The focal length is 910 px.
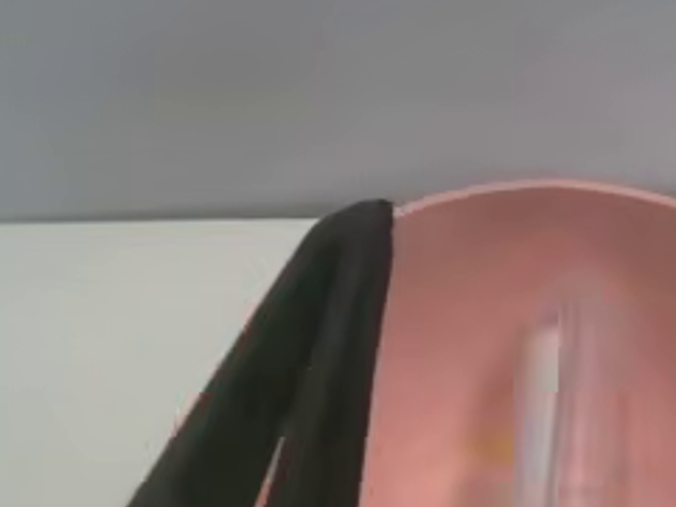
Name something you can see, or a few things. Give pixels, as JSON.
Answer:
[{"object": "clear tube", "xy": [556, 463]}]

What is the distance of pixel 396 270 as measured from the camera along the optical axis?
221 millimetres

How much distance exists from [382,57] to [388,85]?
0.010 metres

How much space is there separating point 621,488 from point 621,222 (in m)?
0.065

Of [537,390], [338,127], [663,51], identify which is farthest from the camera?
[338,127]

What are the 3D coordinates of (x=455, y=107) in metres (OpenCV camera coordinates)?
(0.039, -0.046, 0.291)

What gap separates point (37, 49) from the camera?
286 millimetres

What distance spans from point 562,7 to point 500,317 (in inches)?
3.77

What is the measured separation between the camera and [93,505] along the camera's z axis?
0.862 feet

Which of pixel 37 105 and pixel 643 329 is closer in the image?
pixel 643 329

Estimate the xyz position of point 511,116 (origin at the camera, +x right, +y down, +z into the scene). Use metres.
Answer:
(0.057, -0.045, 0.292)

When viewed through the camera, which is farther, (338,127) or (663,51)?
(338,127)

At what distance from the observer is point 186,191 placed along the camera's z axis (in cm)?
32.6

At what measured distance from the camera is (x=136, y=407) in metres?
0.284

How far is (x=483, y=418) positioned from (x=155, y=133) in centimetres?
14.5

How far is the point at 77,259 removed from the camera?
0.324m

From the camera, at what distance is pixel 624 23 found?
0.861 ft

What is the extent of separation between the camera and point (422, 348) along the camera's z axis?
230mm
